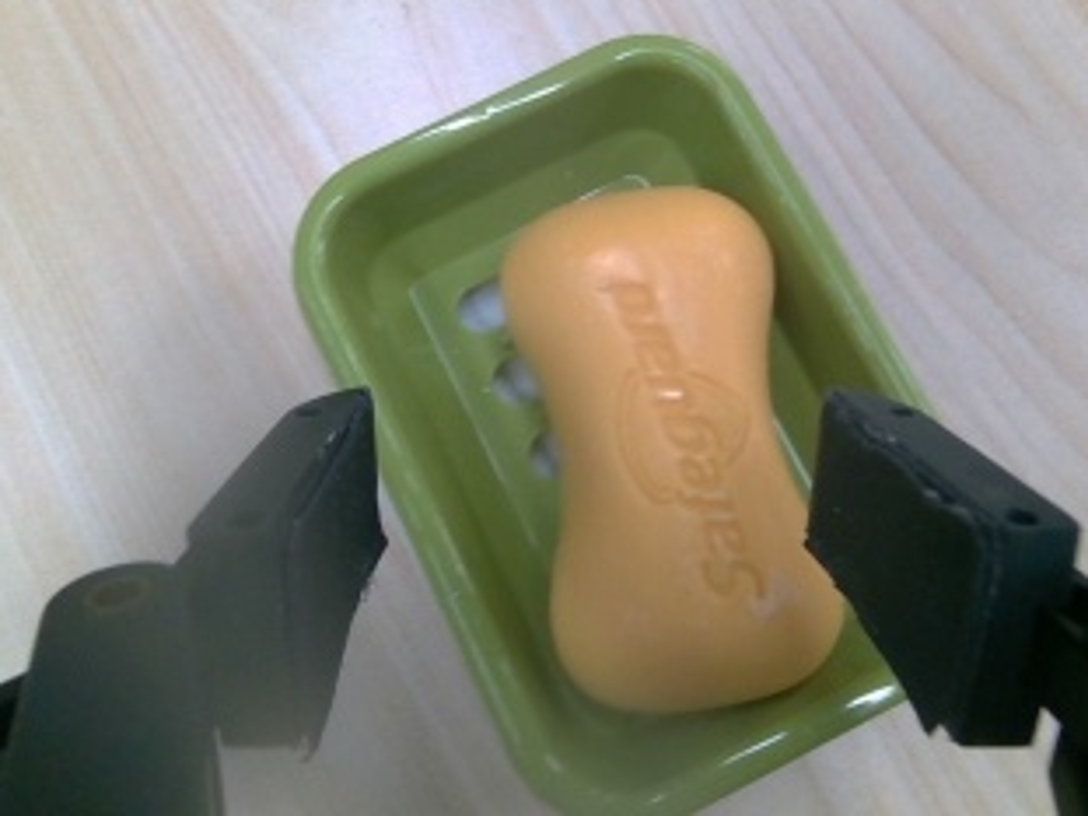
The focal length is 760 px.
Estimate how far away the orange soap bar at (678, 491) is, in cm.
13.2
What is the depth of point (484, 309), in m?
0.167
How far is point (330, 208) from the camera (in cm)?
14.2
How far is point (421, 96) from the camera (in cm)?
18.2
